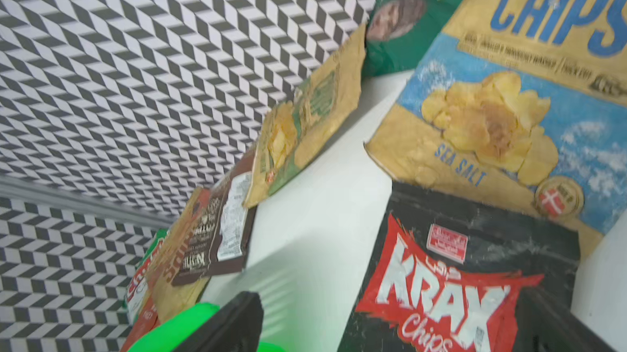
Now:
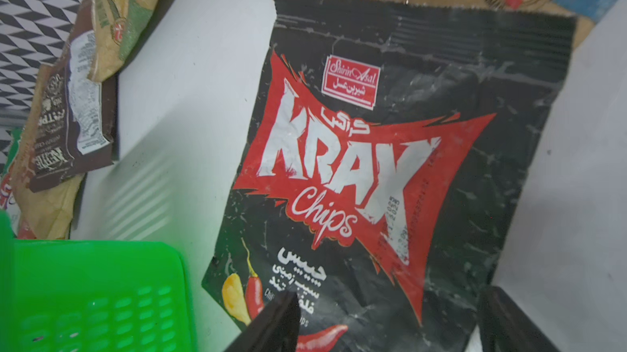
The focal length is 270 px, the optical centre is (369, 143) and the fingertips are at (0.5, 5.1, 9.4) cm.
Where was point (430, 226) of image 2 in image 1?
out of view
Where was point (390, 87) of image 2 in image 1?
[474, 250]
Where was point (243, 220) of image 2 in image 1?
[363, 337]
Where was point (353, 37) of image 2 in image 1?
[448, 215]
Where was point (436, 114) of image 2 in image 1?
[506, 270]
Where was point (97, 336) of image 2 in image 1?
out of view
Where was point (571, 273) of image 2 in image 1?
out of view
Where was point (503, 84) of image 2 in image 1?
[546, 257]
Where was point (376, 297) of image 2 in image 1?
out of view
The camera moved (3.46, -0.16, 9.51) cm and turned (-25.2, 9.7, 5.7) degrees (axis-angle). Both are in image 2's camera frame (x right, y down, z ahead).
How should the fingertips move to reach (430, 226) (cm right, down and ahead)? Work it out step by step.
Match in image 1: out of view, so can't triangulate
Depth ≈ 11.1 cm
Right of the camera ≈ 2.5 cm
Down from the camera ≈ 3.2 cm
Offset = (right, down, depth) − fingertips = (2.5, 3.2, 11.1) − (0.5, 5.1, 9.4) = (2.0, -1.9, 1.7) cm
Between the fingers? no
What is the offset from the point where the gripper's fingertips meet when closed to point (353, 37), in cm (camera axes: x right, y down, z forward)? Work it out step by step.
Match in image 1: (448, 215)
Lens distortion: small, but non-square pixels can throw off triangulation
Depth ≈ 13.1 cm
Right of the camera ≈ -0.8 cm
Down from the camera ≈ -4.8 cm
Offset = (right, down, depth) − fingertips = (-0.8, -4.8, 13.1) − (0.5, 5.1, 9.4) = (-1.3, -9.9, 3.7) cm
Between the fingers? no
